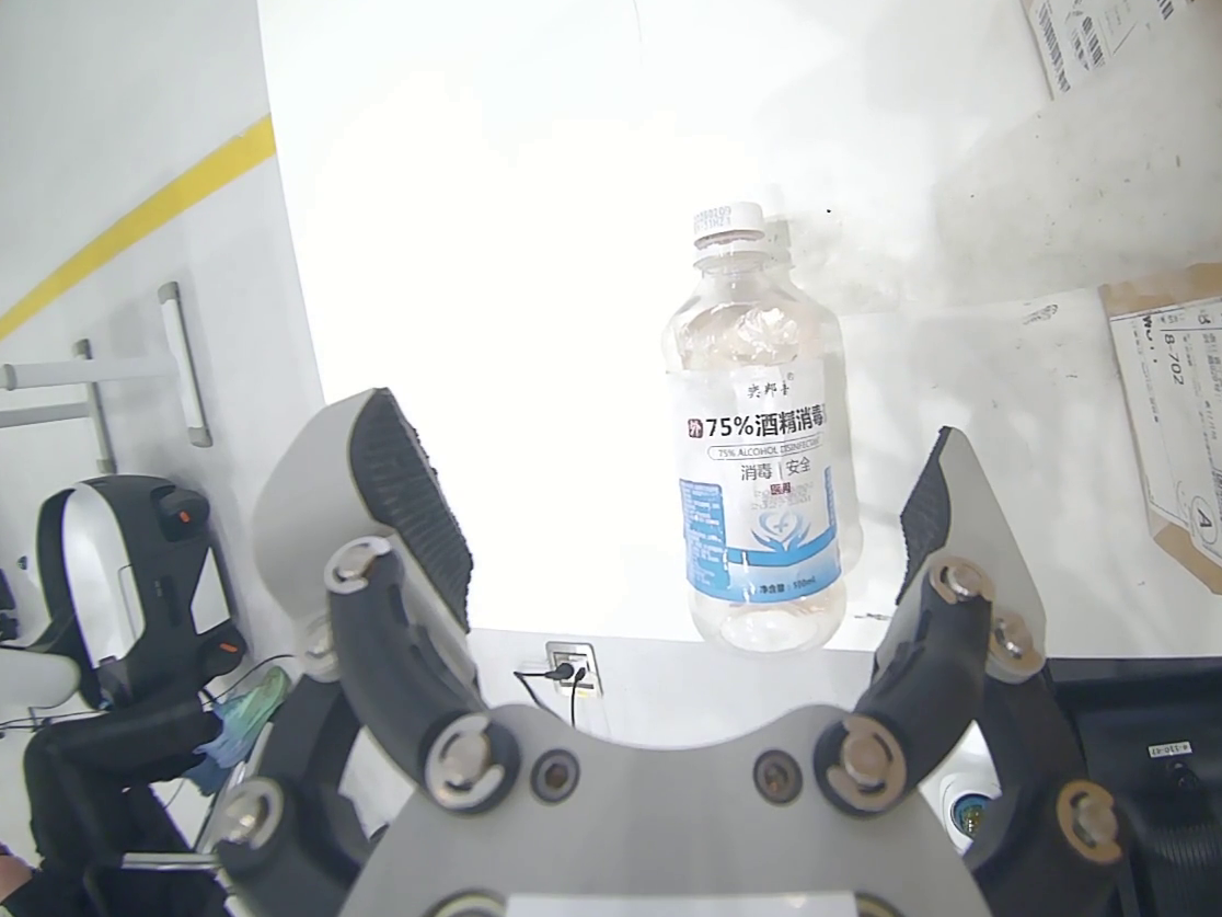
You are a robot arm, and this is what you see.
What is the longest dimension of the bottle seen at (748, 347) in inches? Round it.
=> 7 in
please estimate depth for the bottle seen at (748, 347)
Measure in inches. Round it.
=> 8 in
